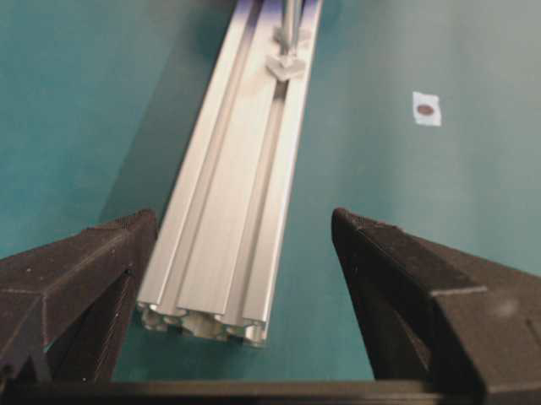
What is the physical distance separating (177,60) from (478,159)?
0.227 m

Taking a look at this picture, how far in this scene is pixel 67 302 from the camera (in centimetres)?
10.0

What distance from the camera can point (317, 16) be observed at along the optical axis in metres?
0.406

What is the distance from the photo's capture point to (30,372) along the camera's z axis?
0.289ft

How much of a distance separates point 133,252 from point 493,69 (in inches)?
13.96

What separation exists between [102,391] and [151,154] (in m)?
0.270

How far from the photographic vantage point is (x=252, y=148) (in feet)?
1.044

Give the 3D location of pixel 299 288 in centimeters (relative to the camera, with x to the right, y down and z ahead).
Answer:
(2.1, 4.9, 29.4)

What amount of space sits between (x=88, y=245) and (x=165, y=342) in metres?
0.166

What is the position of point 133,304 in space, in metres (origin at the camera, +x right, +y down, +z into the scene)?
(-0.034, 0.029, 0.145)

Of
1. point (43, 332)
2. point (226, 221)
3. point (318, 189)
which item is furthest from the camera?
point (318, 189)

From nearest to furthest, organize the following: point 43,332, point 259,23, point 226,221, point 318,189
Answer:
point 43,332 < point 226,221 < point 318,189 < point 259,23

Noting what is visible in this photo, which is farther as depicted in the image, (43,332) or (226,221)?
(226,221)

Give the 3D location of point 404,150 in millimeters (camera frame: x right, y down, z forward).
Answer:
(94, -32, 353)

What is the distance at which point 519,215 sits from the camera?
0.324m

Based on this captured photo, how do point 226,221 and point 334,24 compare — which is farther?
point 334,24

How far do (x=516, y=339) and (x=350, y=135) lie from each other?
0.279 metres

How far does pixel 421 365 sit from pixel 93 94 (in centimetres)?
31.8

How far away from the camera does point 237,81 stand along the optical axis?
0.357m

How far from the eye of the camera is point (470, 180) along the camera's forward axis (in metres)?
0.339

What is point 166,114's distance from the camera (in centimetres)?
37.0

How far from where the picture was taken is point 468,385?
0.285 feet
